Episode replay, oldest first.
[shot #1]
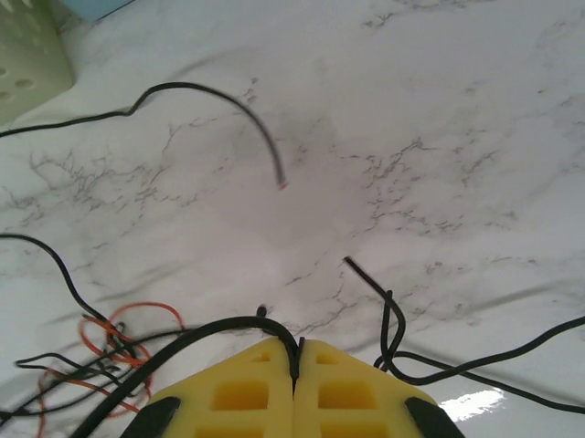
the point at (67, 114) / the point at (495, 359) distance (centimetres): 26.8
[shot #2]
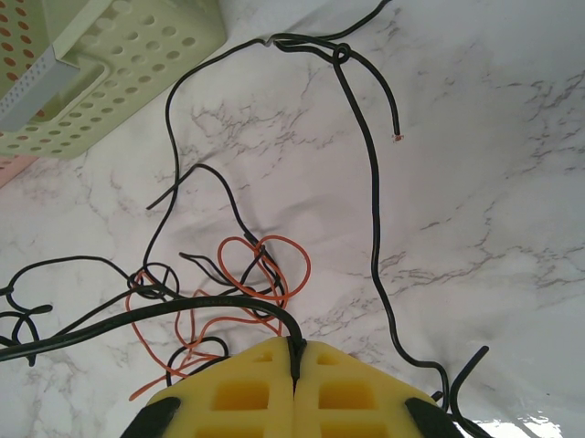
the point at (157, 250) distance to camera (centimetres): 26.9
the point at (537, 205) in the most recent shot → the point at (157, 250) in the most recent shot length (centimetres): 23.7
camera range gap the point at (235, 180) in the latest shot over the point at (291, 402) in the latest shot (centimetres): 16.8
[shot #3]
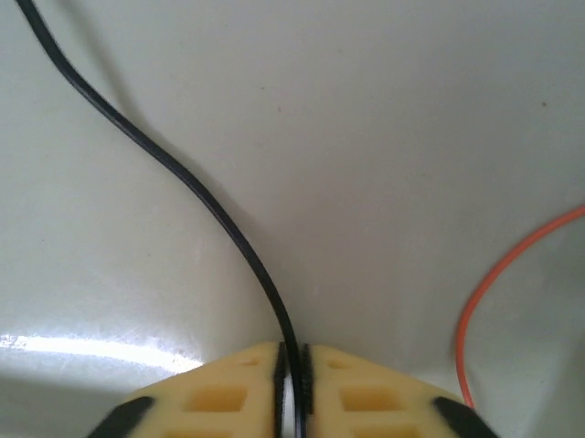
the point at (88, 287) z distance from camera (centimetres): 8.9
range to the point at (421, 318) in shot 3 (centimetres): 9.3
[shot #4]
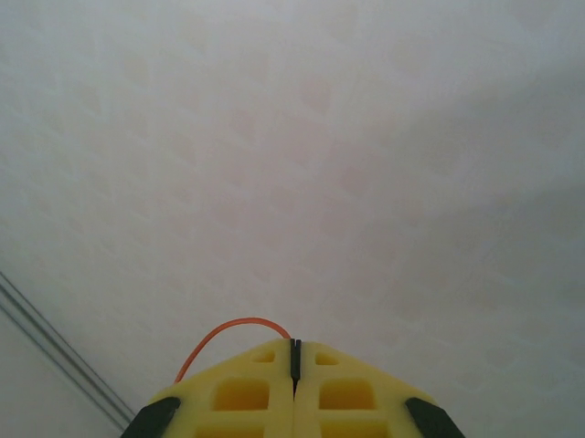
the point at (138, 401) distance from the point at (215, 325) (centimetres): 39.3
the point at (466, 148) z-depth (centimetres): 23.9
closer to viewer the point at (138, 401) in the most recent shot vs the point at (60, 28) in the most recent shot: point at (60, 28) in the most recent shot
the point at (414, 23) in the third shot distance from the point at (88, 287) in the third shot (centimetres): 9.8
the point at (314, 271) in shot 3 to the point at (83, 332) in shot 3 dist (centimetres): 6.1
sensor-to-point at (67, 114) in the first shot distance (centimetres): 21.4
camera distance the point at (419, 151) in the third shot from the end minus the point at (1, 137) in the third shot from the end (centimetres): -7.6
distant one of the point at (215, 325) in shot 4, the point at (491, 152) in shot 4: point at (215, 325) in shot 4
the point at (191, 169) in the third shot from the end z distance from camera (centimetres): 25.0
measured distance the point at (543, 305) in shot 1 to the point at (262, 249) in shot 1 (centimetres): 13.6
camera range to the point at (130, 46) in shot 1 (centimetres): 20.9
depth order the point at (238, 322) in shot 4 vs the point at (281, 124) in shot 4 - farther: point at (238, 322) in shot 4
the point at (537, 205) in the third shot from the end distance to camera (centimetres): 15.1
